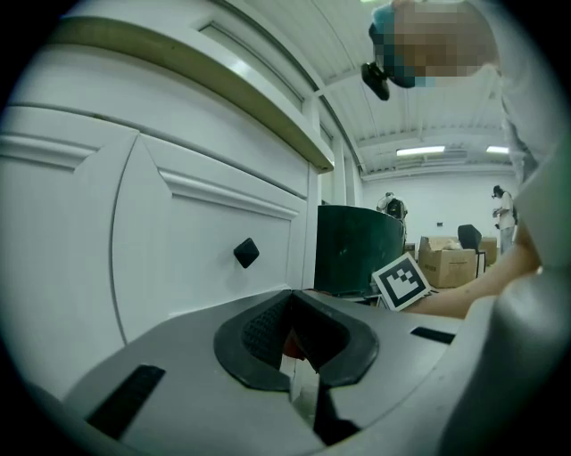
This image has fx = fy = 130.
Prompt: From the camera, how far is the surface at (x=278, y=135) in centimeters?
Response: 22.4 cm.

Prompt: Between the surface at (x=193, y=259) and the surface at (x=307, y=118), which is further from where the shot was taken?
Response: The surface at (x=307, y=118).

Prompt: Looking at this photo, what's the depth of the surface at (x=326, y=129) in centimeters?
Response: 212.2 cm.

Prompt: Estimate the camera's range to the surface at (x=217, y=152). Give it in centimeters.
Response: 13.7 cm.

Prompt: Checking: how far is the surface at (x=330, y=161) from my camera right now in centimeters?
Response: 31.2 cm.

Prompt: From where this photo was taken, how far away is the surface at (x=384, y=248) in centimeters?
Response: 44.4 cm.

